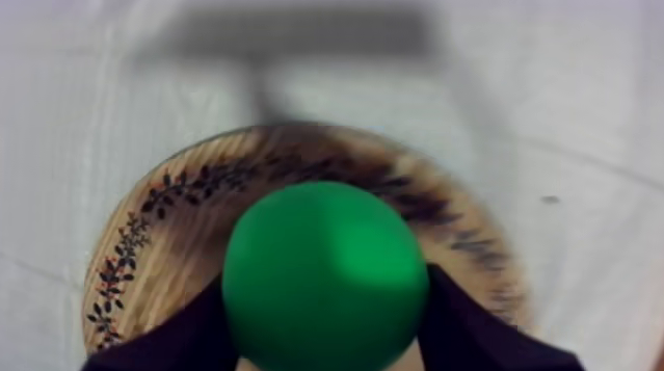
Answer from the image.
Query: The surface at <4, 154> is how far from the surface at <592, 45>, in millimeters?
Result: That's roughly 419 mm.
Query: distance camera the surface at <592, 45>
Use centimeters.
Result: It's about 21.4 cm away.
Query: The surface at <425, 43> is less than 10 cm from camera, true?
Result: Nope.
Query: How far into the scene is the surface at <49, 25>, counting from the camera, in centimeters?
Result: Roughly 21.3 cm.
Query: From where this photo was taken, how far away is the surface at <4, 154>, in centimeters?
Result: 22.6 cm or so.
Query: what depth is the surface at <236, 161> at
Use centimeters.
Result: About 21.8 cm.
